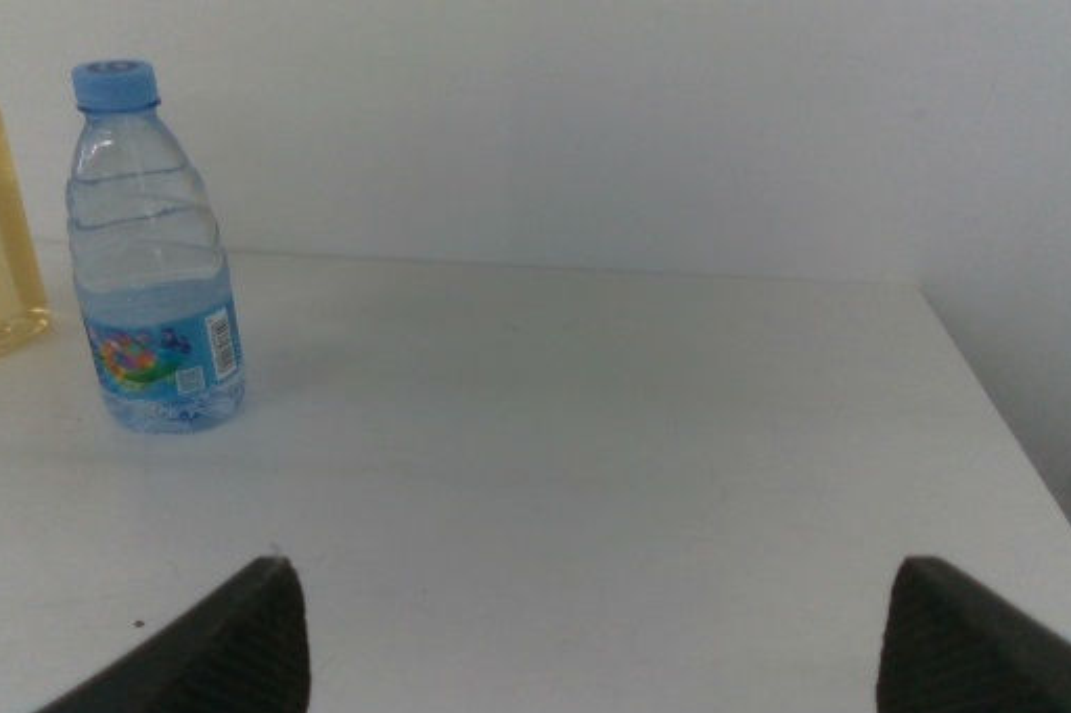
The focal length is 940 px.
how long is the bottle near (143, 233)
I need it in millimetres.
It's about 162 mm long.
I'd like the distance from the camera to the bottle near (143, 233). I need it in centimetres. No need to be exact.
40 cm from the camera.
